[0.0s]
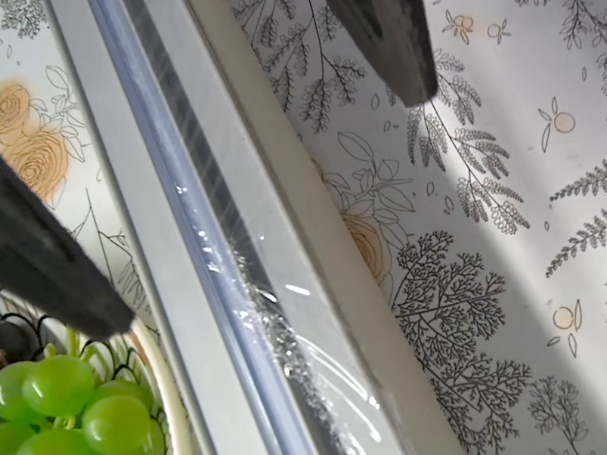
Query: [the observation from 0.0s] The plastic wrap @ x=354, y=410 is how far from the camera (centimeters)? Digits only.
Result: 12.9
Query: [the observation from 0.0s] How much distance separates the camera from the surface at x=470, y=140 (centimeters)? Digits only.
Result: 20.0
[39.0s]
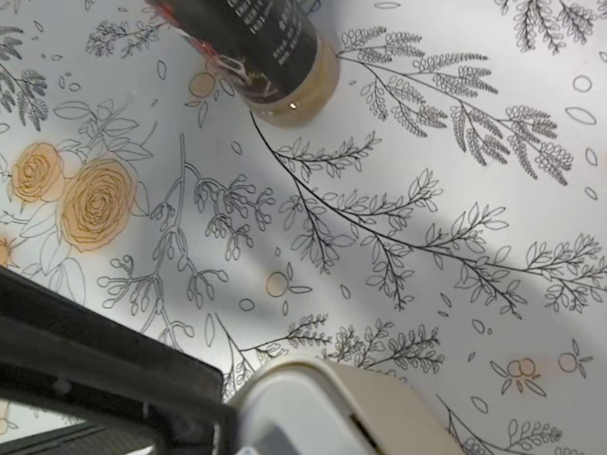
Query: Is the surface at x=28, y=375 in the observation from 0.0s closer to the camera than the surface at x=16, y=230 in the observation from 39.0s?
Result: yep
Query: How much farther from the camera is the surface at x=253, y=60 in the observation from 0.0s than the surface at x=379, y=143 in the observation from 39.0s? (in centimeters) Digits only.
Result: 6.3
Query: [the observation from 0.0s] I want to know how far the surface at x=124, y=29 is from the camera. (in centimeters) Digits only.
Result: 21.3
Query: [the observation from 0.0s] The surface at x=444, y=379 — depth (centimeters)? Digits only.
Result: 17.3
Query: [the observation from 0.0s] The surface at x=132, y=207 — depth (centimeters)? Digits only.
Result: 18.7
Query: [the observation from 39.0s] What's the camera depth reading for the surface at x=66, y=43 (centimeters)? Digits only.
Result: 29.4
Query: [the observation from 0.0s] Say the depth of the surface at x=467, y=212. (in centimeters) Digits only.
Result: 19.0
